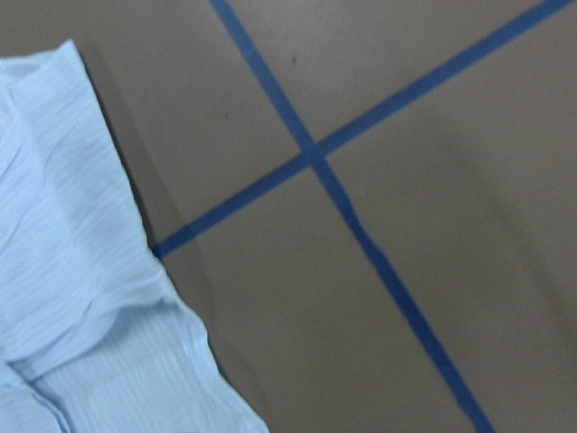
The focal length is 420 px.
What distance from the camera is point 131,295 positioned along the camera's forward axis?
253mm

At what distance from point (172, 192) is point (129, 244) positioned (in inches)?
1.68

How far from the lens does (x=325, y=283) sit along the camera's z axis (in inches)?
9.93

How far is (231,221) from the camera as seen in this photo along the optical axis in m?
0.264

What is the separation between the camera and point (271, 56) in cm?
26.2

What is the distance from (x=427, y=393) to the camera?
24.0 centimetres

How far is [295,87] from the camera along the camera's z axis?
0.259 m

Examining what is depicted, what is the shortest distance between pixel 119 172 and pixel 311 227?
0.419 feet

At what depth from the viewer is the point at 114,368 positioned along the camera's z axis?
0.276m

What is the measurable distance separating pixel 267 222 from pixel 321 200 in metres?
0.036

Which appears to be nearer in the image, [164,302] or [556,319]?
[556,319]

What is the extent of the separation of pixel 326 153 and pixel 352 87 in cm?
4.3

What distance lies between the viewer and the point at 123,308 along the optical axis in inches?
10.33

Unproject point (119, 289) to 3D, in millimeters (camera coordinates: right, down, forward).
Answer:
(-103, 45, 253)

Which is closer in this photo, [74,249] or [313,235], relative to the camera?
[313,235]

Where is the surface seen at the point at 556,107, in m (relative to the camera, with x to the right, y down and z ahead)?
(0.148, -0.060, 0.230)

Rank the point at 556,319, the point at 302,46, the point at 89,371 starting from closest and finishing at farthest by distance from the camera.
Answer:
the point at 556,319 → the point at 302,46 → the point at 89,371

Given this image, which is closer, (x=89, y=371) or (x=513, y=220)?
(x=513, y=220)

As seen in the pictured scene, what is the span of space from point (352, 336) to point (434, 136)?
127 millimetres

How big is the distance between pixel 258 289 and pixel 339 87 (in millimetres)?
133

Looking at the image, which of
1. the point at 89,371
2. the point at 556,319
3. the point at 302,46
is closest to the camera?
the point at 556,319

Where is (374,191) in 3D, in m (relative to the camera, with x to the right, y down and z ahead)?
(0.051, -0.014, 0.248)

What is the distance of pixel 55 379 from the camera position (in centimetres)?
27.9
